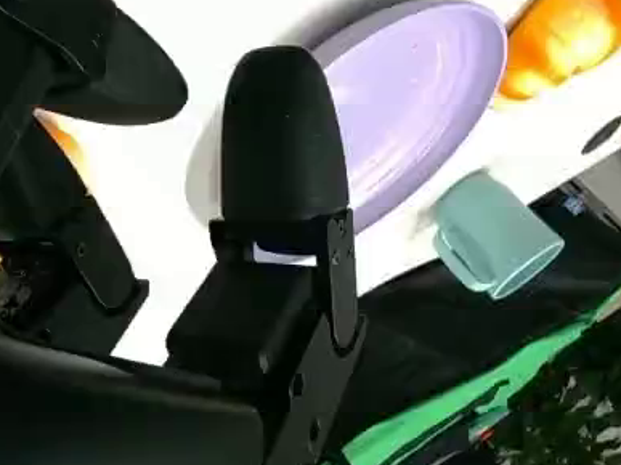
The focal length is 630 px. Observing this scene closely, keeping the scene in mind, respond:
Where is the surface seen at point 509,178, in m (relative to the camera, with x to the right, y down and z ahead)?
(0.197, -0.053, 0.639)

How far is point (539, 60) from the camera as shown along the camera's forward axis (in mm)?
396

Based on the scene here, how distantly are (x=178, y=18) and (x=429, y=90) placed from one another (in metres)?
0.194

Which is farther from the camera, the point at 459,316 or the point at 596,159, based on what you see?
the point at 459,316

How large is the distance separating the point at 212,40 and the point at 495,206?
1.174 ft

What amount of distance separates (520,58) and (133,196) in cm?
25.1

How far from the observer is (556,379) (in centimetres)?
398.4

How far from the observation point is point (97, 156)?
0.268 metres

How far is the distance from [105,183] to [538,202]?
1.052 meters

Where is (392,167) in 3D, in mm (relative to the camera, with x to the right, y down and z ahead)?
(55, -44, 435)

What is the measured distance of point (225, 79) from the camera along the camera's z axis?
28.1 centimetres

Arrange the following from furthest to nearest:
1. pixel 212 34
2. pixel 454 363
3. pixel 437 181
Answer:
pixel 454 363 > pixel 437 181 > pixel 212 34

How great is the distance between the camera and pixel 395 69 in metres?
0.351

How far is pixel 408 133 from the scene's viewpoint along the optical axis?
0.415 metres

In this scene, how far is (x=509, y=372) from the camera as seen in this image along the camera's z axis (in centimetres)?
116.9

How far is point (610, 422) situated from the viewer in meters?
3.894

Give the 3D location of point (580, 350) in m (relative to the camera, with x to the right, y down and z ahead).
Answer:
(1.670, 0.737, 3.949)

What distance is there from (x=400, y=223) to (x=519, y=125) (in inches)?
5.05

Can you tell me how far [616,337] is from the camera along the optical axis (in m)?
3.851

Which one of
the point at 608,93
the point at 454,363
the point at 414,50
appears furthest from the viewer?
the point at 454,363

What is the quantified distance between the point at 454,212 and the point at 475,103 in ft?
0.570

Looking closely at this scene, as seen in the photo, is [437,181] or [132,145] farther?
[437,181]

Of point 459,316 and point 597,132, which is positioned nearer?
point 597,132
